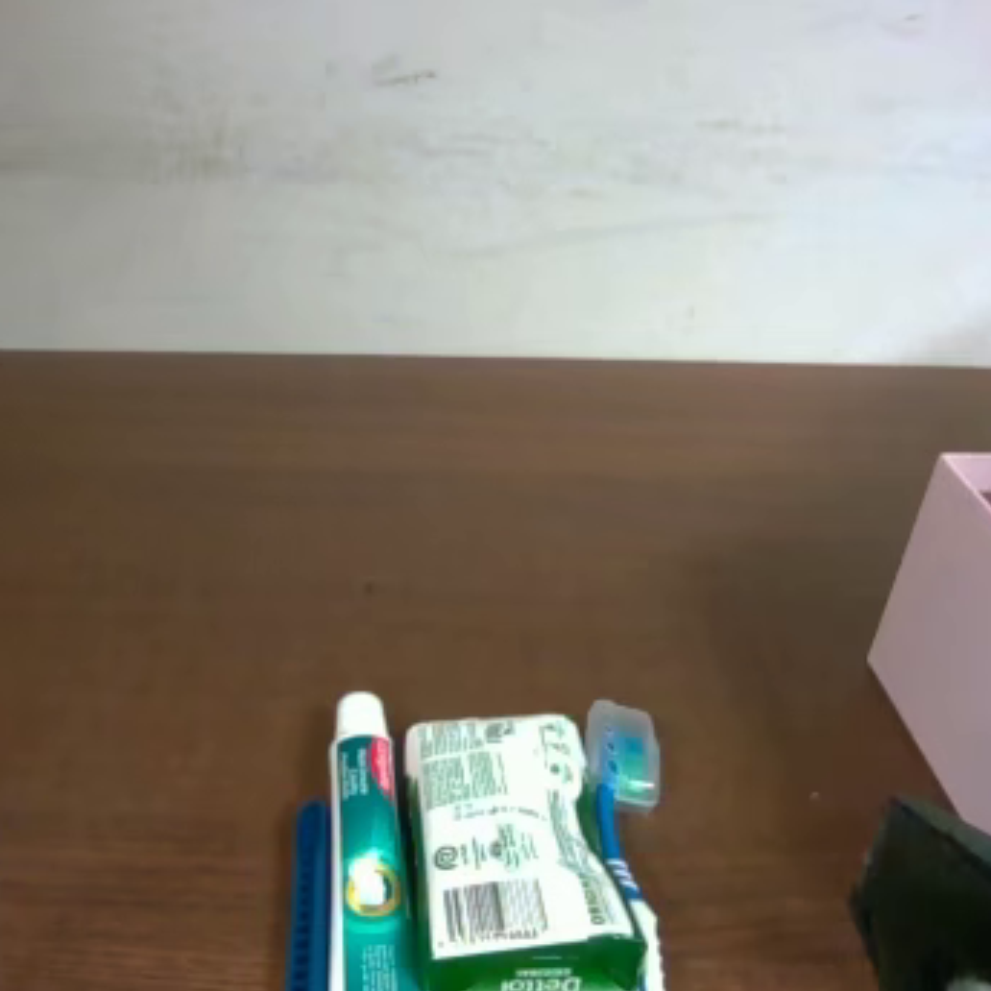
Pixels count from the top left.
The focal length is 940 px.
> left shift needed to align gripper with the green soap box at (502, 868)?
Nope
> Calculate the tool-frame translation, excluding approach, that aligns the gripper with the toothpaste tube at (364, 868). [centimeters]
Left 1.5 cm, then down 13.3 cm
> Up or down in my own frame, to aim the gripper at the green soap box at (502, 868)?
Down
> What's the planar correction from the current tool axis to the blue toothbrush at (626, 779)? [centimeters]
Right 6.8 cm, then down 13.7 cm
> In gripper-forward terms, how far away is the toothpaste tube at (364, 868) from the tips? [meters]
0.124 m
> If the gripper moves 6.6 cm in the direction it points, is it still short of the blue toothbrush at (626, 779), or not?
Yep
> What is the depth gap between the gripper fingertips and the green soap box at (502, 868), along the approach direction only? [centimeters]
11.2 cm
